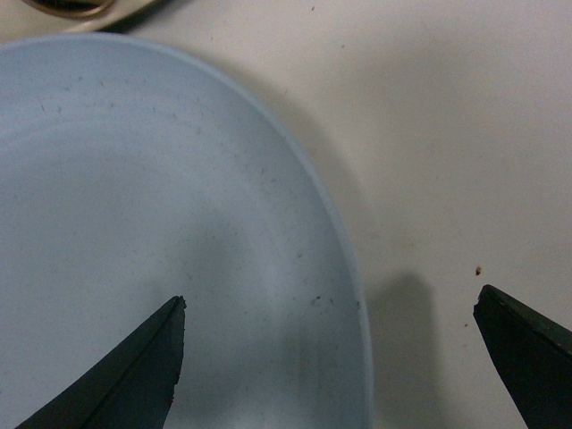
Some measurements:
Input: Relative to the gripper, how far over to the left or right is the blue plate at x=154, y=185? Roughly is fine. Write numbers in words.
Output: left by six centimetres
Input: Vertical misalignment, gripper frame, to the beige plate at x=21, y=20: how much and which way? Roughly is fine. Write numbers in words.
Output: up by seven centimetres
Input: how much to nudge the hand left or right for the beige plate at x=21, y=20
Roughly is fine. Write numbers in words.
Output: left by eleven centimetres
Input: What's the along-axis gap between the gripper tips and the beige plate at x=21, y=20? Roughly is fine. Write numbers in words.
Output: eight centimetres
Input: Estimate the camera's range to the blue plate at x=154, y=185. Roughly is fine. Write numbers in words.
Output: thirteen centimetres
